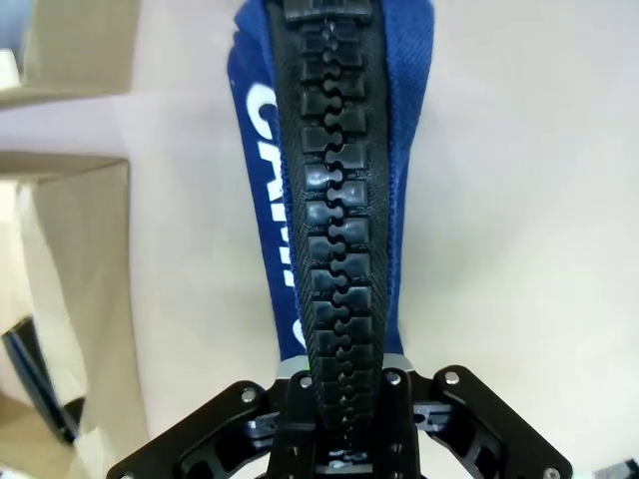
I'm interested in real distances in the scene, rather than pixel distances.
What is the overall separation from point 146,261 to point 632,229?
31.1 cm

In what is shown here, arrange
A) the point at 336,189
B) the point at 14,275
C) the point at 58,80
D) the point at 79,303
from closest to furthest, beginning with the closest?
the point at 336,189 < the point at 58,80 < the point at 79,303 < the point at 14,275

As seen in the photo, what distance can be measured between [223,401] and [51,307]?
0.086 m

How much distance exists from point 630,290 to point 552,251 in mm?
92

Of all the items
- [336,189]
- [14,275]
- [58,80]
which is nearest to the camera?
[336,189]

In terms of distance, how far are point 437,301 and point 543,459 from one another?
12.7cm

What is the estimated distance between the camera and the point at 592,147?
0.546ft

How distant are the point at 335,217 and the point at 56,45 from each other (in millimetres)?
133

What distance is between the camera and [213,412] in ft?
0.341

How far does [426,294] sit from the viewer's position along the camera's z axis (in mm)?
196

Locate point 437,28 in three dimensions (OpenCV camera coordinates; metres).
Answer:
(0.059, -0.108, 0.152)

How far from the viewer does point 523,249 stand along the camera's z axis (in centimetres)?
18.7

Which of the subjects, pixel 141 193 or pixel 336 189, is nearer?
pixel 336 189

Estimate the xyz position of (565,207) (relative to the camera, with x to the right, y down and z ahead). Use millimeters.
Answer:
(143, -23, 178)

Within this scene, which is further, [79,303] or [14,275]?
[14,275]

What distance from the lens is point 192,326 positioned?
205 millimetres

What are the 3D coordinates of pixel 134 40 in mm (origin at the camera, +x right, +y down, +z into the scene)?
(-99, -110, 155)

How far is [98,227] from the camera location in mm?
153

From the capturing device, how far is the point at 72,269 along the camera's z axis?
0.439 feet

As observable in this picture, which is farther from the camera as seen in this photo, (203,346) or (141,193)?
(203,346)

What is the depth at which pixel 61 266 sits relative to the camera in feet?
0.411

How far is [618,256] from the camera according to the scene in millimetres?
186

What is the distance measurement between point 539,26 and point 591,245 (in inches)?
5.35
